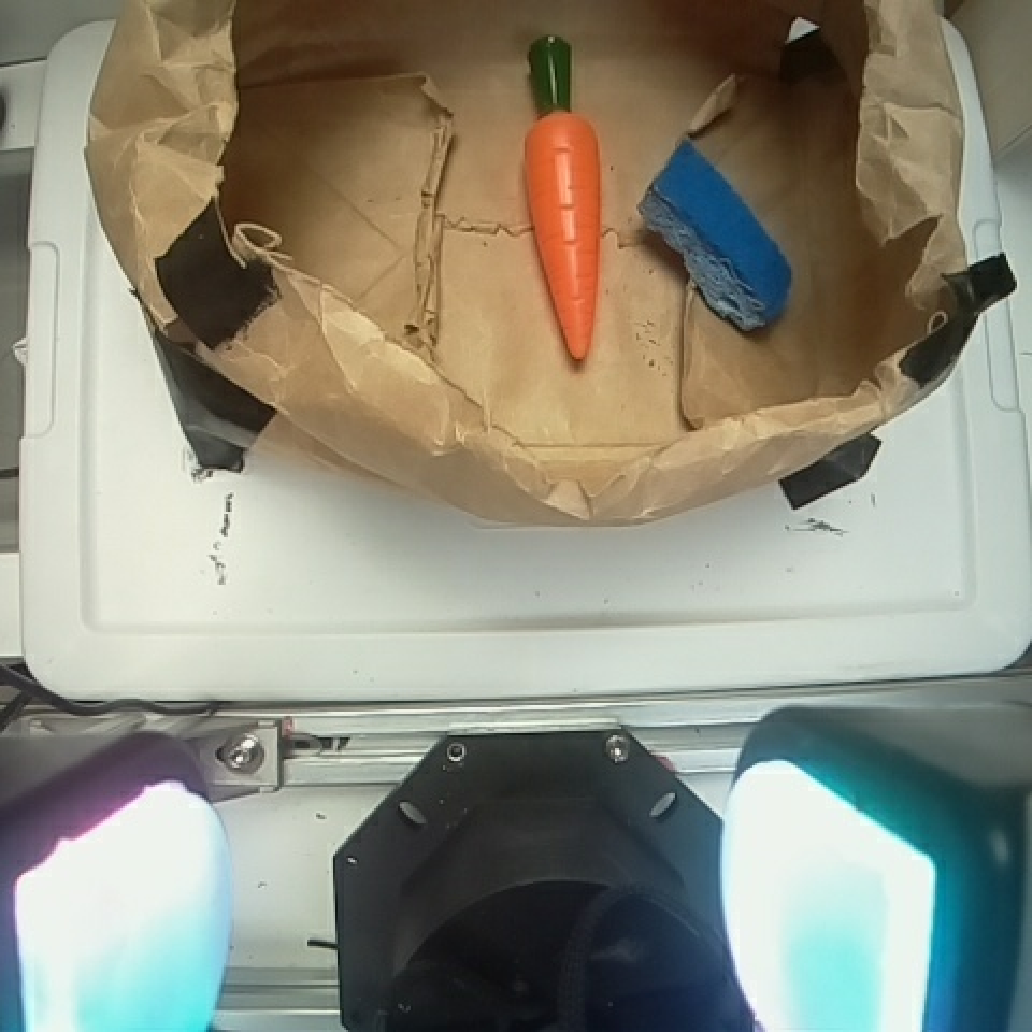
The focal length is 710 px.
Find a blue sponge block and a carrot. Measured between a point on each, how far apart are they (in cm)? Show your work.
Blue sponge block: at (736, 267), depth ≈ 26.2 cm
Carrot: at (560, 145), depth ≈ 27.0 cm
Offset in the image plane ≈ 8.2 cm
Depth offset = 27.0 − 26.2 = 0.8 cm
Distance = √(offset in the image plane² + depth offset²) = √(8.2² + 0.8²) = 8.2 cm
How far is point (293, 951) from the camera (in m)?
0.280
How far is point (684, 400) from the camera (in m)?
0.282
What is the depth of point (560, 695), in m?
0.280
